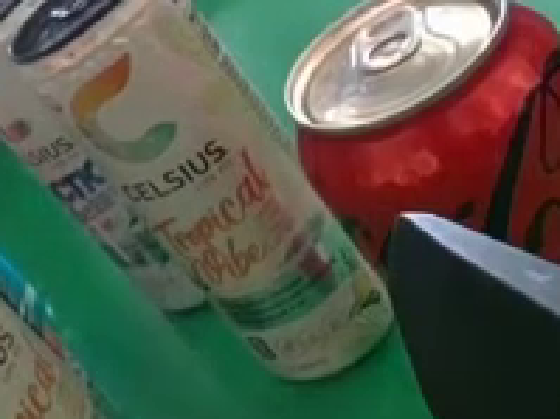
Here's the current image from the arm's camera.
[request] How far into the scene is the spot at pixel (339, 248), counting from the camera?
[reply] 333 millimetres
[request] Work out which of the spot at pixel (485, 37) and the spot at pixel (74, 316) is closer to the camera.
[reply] the spot at pixel (485, 37)
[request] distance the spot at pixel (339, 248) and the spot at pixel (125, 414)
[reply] 127 millimetres
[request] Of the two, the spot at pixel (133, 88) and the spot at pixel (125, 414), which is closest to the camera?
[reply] the spot at pixel (133, 88)
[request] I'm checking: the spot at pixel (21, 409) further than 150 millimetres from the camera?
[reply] yes
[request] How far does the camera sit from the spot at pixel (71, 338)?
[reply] 453 millimetres
